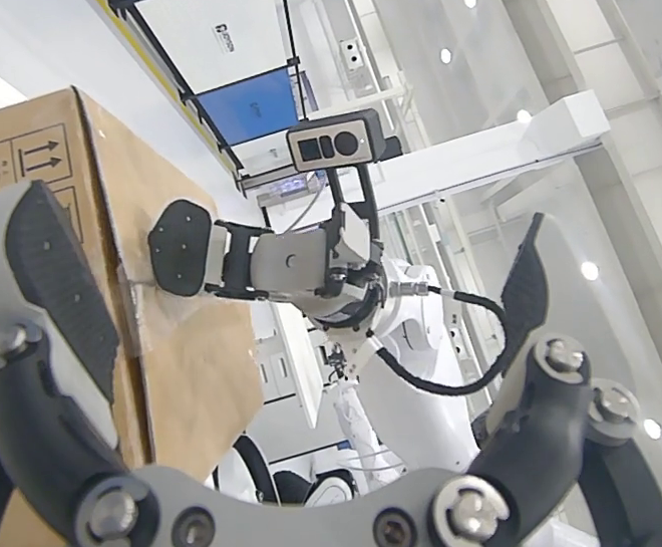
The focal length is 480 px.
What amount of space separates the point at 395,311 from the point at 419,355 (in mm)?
59

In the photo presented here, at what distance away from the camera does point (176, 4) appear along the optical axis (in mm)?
3013

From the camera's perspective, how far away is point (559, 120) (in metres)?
6.36

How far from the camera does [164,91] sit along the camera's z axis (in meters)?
3.83

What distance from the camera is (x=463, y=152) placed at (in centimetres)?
652.0

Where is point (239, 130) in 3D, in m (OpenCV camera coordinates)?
(-1.060, -1.658, 5.379)

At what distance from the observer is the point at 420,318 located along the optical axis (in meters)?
0.39

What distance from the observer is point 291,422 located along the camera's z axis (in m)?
3.09

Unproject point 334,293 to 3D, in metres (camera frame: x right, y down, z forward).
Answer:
(0.002, 0.012, 0.303)

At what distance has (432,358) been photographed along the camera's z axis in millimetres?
418

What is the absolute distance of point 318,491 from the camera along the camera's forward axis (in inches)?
79.83

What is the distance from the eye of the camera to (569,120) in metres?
6.34

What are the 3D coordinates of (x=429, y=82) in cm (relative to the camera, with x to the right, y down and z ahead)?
(169.5, -321.5, 785.2)

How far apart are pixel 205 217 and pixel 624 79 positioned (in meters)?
7.72

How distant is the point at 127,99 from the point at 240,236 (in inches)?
117.62
